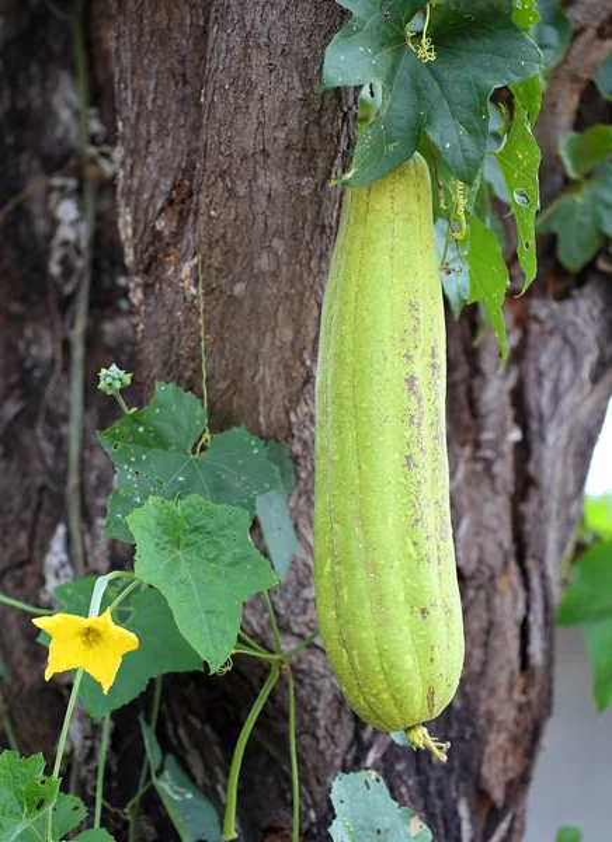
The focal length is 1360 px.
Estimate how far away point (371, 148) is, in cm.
80.8
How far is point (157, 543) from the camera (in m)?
0.82
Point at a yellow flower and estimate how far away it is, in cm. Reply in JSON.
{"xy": [87, 644], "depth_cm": 78.0}
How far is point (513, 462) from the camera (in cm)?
125.6
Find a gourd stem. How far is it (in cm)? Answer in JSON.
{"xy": [240, 754], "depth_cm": 95.3}
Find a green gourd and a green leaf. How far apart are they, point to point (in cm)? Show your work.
Green gourd: at (386, 466), depth ≈ 81.0 cm
Green leaf: at (522, 187), depth ≈ 86.7 cm
Offset across the image ≈ 19.8 cm
Depth offset = 86.7 − 81.0 = 5.7 cm
Distance = √(offset across the image² + depth offset²) = √(19.8² + 5.7²) = 20.6 cm
